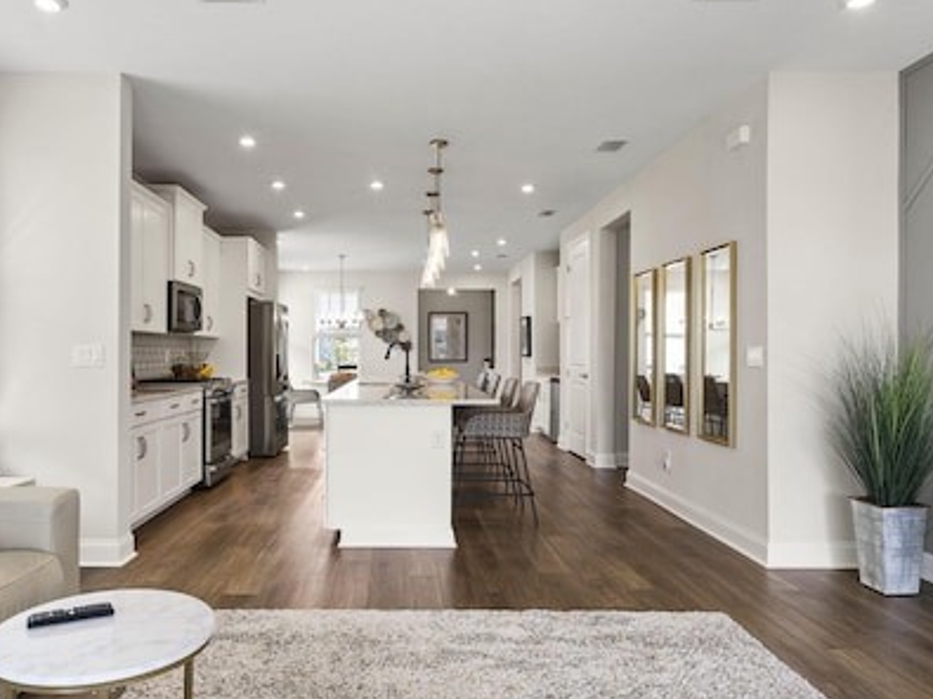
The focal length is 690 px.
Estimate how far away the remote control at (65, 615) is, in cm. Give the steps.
Edge pixels: (26, 622), (113, 607)
Actual size across the line of sight ≈ 20.5 cm
Apparent size = √((113 − 26)² + (622 − 607)²) = 88 px
Distance = focal length × actual size / apparent size = 690 × 20.5 / 88 = 160.7 cm
